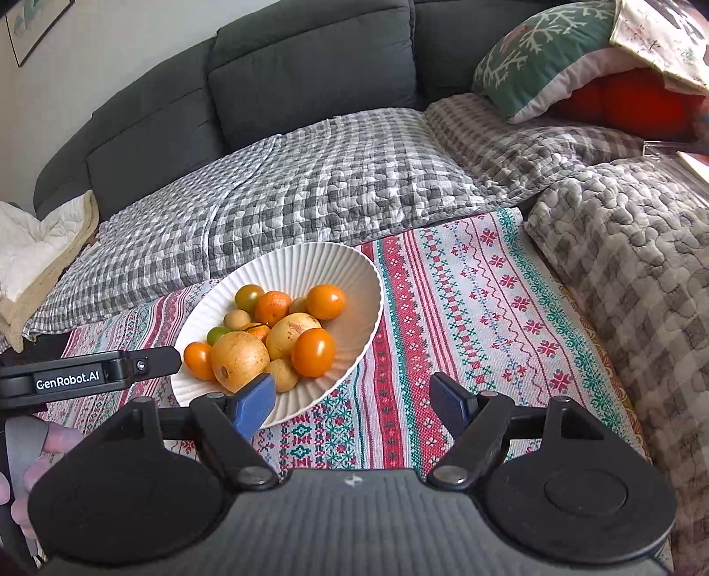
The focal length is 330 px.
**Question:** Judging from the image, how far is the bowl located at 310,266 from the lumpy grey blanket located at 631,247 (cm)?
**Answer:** ~30.0 cm

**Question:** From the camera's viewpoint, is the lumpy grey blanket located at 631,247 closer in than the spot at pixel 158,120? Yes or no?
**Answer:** Yes

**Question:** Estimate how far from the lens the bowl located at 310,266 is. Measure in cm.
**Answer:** ~33.8 cm

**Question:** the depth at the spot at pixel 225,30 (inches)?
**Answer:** ~28.7 in

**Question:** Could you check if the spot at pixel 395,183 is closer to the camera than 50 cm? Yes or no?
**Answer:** Yes

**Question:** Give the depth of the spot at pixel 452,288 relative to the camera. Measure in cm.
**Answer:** ~28.9 cm

